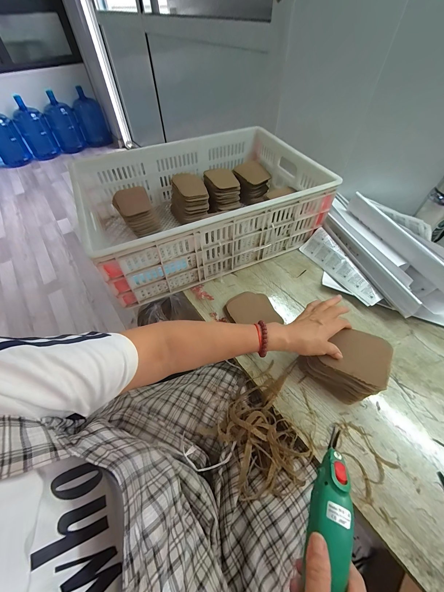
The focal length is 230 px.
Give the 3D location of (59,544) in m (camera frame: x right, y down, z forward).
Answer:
(-0.111, 0.170, 0.160)

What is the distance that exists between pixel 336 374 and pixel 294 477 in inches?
7.07

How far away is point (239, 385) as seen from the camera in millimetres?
490

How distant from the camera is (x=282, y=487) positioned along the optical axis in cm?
37.5

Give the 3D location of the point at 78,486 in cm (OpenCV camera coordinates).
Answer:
(-11.8, 15.6, 19.3)

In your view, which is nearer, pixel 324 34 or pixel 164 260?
pixel 164 260

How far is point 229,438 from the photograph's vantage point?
428 millimetres

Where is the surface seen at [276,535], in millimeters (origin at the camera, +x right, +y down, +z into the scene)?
(80, 354, 347)

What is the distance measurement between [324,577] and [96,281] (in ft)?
5.049

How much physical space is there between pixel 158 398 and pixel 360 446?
378mm

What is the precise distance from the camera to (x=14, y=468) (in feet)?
0.483

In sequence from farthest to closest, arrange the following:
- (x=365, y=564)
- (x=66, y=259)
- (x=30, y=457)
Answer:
(x=66, y=259), (x=365, y=564), (x=30, y=457)

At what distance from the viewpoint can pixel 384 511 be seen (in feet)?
1.144

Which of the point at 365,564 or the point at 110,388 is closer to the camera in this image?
the point at 110,388

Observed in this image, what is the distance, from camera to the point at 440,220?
1.818ft

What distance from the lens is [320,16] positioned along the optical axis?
2.190 feet

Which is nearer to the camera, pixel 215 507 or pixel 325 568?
pixel 325 568

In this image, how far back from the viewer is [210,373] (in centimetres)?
51.7

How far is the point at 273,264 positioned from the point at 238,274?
0.357ft

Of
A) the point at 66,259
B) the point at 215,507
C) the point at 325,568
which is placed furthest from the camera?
the point at 66,259

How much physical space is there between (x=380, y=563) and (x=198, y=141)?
1340 mm

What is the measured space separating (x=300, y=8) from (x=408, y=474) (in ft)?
3.753

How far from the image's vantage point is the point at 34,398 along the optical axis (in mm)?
183
